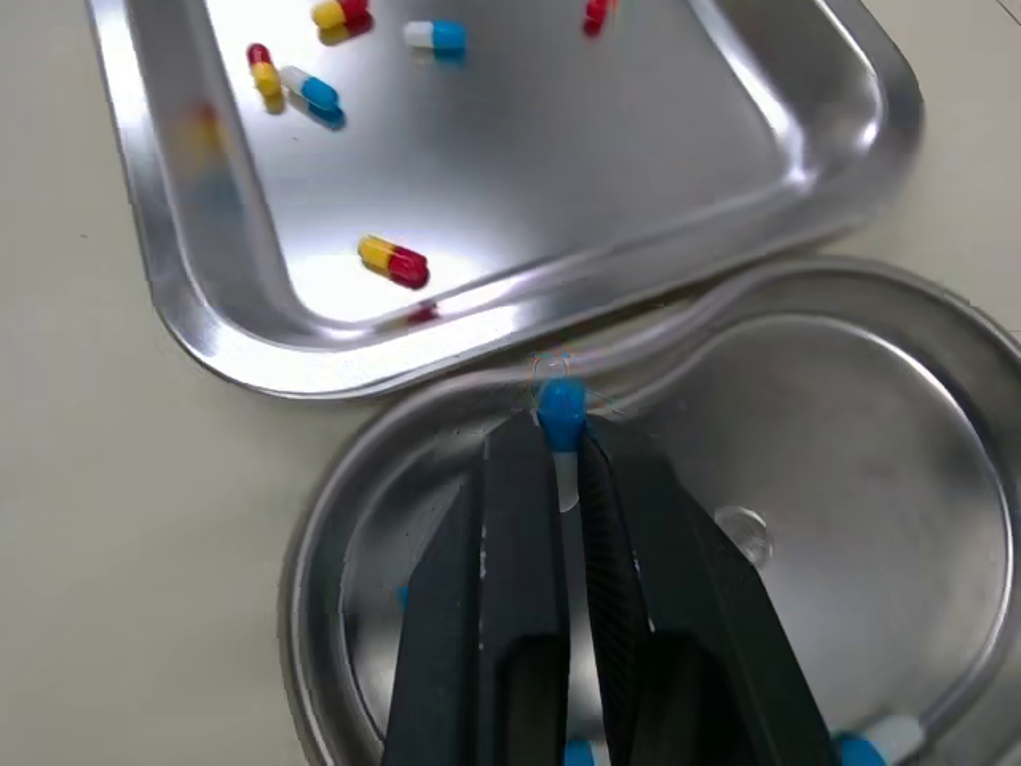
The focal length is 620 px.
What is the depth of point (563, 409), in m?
0.102
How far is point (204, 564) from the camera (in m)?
0.151
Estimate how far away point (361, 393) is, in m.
0.142
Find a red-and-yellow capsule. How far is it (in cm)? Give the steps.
Position in the image: (388, 259)
Edge pixels: (358, 248), (428, 276)
Size in the image = √((428 - 358)² + (276 - 248)²) = 75 px
Physical size ≈ 2.1 cm
Depth = focal length · physical size / size in the image = 620 · 2.1 / 75 = 17.4 cm
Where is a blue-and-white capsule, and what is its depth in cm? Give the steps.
Position in the image: (437, 35)
Edge pixels: (404, 36), (466, 36)
Size in the image = 466 - 404 = 62 px
Physical size ≈ 2.1 cm
Depth = focal length · physical size / size in the image = 620 · 2.1 / 62 = 21.0 cm
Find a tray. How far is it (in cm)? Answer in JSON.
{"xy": [571, 176], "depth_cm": 19.0}
